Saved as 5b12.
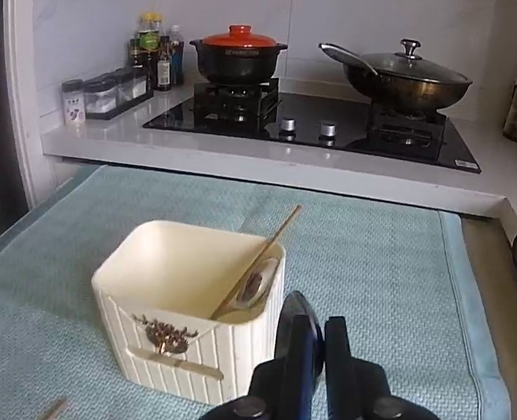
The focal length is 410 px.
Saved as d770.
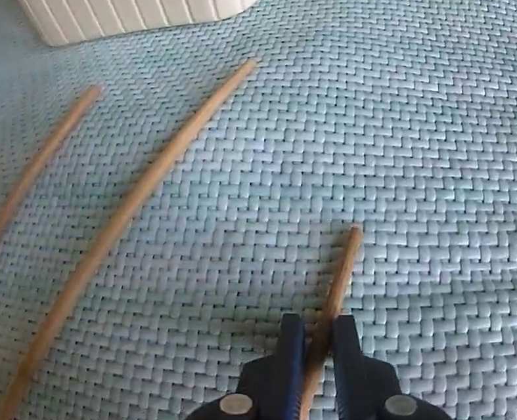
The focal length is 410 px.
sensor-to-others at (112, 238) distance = 15 cm
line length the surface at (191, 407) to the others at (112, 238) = 7 cm
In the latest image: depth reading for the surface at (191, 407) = 12 cm
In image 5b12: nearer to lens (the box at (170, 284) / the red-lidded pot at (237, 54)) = The box
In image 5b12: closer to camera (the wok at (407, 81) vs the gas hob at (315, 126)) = The wok
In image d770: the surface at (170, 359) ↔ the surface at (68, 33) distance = 21 cm
